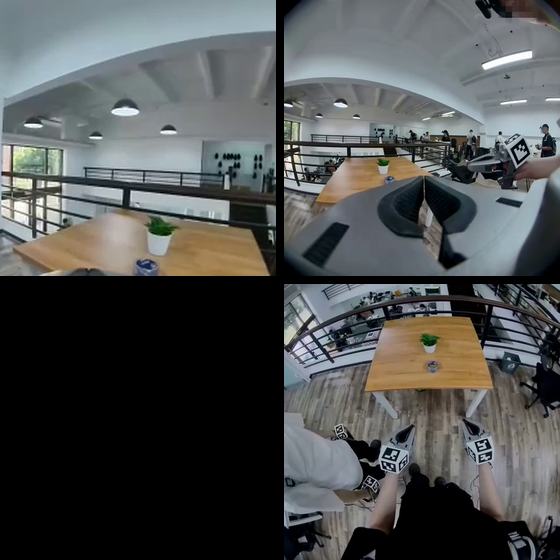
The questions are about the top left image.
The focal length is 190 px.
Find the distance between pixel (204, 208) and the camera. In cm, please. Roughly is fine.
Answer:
490 cm.
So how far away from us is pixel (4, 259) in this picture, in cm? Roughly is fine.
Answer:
157 cm.
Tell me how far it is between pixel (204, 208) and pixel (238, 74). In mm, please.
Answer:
3472 mm.
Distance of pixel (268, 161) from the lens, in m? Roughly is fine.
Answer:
5.89 m.
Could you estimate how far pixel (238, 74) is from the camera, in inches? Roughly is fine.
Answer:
194 in.
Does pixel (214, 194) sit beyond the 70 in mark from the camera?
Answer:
No.
